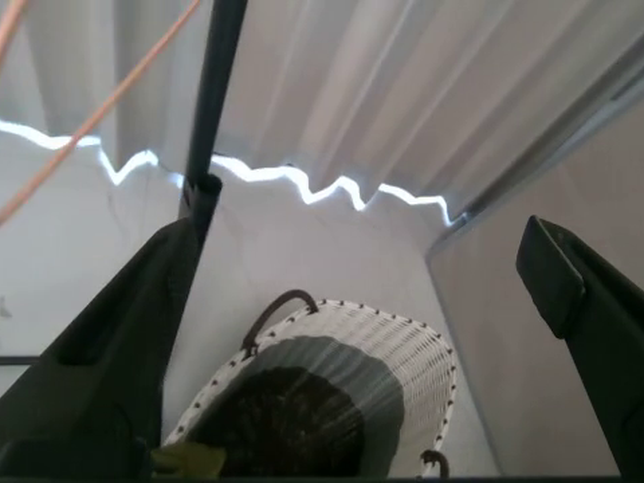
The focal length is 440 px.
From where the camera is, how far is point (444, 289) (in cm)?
143.1

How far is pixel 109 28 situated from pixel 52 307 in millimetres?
634

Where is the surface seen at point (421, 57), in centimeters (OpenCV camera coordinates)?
(25.9, -47.8, 111.6)

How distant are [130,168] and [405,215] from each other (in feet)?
3.07

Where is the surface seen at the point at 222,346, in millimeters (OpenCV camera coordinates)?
(-250, 264, 1089)

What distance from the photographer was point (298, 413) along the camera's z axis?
102.0cm

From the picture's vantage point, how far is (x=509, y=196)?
1292 mm

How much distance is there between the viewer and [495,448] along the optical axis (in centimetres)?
120.5

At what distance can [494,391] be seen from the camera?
1228 mm

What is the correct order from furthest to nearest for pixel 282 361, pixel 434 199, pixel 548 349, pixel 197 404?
pixel 434 199, pixel 548 349, pixel 282 361, pixel 197 404

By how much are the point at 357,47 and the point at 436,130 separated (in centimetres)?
40.0

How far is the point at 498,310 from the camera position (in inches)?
49.08

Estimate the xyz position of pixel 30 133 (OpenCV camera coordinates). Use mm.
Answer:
(-800, -297, 1184)

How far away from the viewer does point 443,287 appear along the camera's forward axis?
143.8 centimetres

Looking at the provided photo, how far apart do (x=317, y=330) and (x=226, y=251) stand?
0.52 meters

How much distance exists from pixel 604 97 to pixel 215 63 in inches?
53.54

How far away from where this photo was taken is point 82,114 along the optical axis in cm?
116.8

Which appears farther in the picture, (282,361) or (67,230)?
(67,230)

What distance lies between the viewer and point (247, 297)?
119.1cm

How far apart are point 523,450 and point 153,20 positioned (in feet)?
4.53

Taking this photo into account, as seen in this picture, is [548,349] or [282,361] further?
[548,349]

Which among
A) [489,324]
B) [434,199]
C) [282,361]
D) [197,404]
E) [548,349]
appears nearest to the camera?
[197,404]

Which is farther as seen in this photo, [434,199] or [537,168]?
[434,199]
